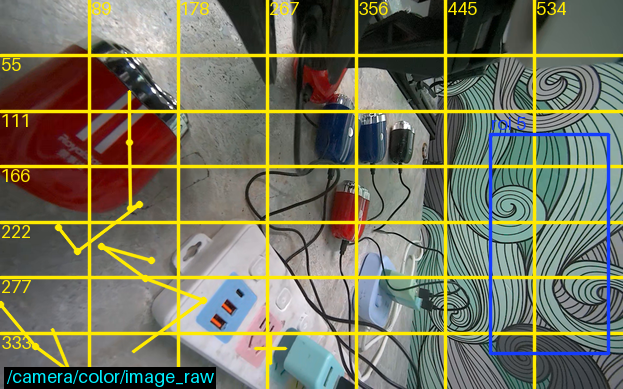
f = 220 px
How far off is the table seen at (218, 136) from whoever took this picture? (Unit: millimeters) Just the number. 164
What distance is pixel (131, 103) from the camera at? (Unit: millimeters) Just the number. 101
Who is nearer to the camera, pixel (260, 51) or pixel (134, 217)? pixel (260, 51)
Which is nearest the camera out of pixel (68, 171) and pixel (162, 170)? pixel (68, 171)
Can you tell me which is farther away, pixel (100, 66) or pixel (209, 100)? pixel (209, 100)
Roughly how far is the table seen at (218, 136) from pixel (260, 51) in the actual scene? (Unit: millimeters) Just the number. 104
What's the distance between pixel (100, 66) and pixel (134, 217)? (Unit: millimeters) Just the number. 75
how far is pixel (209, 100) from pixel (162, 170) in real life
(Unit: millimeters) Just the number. 56
